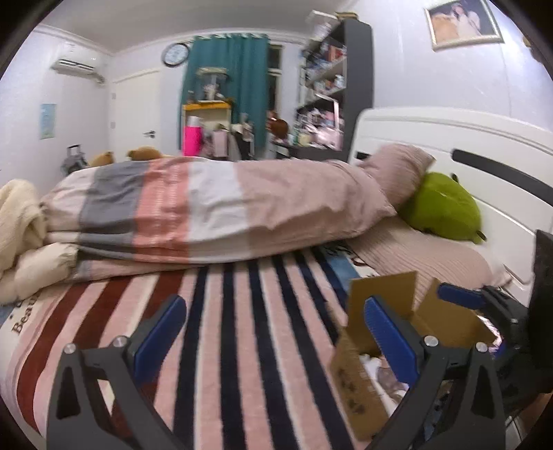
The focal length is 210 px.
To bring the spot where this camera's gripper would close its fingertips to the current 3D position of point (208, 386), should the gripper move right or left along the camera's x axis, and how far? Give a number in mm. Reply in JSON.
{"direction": "left", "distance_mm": 104}

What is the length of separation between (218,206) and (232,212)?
40 millimetres

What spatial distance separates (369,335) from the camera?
0.924ft

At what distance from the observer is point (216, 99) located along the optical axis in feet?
7.244

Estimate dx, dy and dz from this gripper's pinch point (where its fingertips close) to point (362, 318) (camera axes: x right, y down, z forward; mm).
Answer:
(123, 84, 136)

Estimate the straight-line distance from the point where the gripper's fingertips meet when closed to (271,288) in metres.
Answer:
0.379

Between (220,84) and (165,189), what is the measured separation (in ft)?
7.881

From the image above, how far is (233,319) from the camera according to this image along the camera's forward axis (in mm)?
399

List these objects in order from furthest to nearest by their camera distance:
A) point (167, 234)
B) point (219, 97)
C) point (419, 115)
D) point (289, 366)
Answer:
1. point (219, 97)
2. point (419, 115)
3. point (167, 234)
4. point (289, 366)

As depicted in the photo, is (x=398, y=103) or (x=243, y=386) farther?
(x=398, y=103)

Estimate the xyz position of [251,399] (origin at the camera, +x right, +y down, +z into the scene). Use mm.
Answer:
(-37, 247, 244)

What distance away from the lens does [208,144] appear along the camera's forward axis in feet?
7.837

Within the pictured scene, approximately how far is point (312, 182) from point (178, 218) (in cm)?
39.7

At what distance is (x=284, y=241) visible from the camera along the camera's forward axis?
1.868 feet

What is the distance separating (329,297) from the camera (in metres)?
0.472

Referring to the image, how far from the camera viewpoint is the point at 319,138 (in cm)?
154.6

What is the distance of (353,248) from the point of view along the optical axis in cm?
65.4

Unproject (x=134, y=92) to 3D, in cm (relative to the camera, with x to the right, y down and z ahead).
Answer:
(-206.1, -207.4, 206.2)

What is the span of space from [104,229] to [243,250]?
1.326 feet

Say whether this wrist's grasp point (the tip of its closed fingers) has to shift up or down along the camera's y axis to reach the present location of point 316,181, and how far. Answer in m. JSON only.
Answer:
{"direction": "up", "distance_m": 0.190}

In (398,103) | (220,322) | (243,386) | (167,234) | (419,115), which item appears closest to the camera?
(243,386)

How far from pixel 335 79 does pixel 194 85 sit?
1.800m

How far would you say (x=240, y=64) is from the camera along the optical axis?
2138 millimetres

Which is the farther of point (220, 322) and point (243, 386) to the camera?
point (220, 322)

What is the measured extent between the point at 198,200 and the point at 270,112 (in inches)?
103.09

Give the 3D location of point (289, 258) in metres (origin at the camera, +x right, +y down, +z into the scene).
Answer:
(0.040, 0.071, 0.626)

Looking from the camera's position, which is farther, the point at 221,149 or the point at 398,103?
the point at 221,149
